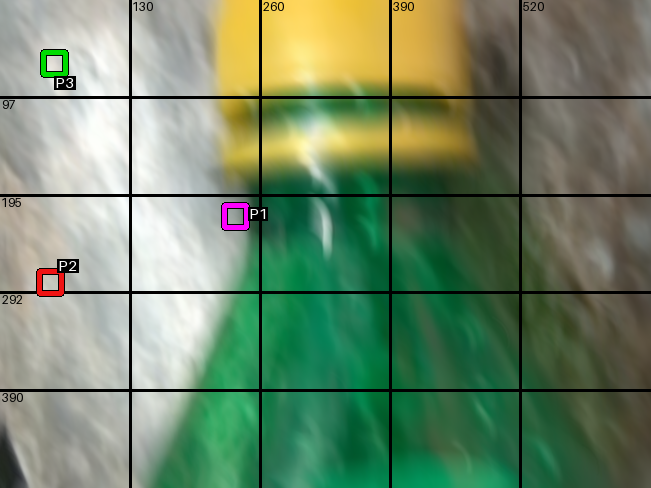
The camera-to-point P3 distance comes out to 12.0 cm.
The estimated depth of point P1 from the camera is 11.8 cm.
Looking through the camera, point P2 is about 12.3 cm away.
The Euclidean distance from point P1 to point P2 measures 3.5 cm.
